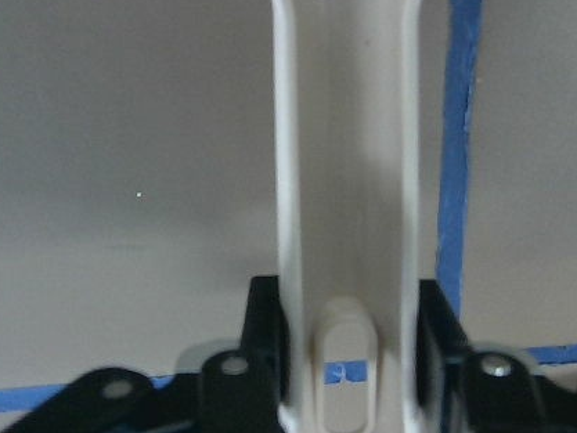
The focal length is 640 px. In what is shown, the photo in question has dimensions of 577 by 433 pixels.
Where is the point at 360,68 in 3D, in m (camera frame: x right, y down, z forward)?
(0.017, -0.035, 0.147)

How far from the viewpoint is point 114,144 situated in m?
0.20

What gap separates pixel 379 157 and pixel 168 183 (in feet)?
0.27

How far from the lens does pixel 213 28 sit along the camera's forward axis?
0.19 m

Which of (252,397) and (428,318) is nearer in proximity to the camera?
(252,397)

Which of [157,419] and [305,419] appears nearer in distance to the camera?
[157,419]

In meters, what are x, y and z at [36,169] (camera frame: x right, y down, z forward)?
(-0.078, -0.015, 0.200)

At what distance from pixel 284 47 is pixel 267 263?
93 mm

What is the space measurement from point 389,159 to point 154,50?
0.09 metres

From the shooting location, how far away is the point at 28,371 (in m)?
0.22

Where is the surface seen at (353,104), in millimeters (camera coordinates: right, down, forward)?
(15, -26, 150)

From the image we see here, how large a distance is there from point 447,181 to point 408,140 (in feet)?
0.23

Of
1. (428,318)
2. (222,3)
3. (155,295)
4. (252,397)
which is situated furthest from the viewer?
(155,295)

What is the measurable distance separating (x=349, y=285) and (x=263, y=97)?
72mm

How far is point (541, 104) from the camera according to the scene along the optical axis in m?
0.20

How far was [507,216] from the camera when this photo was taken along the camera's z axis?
216 mm

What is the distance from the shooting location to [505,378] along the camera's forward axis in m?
0.11

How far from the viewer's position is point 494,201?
21.4 cm

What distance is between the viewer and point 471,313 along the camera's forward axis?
0.23m

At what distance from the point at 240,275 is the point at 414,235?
0.09 m

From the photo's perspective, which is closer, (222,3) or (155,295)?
(222,3)

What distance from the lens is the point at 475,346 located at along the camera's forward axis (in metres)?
0.12

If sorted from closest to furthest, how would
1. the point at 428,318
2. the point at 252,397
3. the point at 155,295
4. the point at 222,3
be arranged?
the point at 252,397 < the point at 428,318 < the point at 222,3 < the point at 155,295
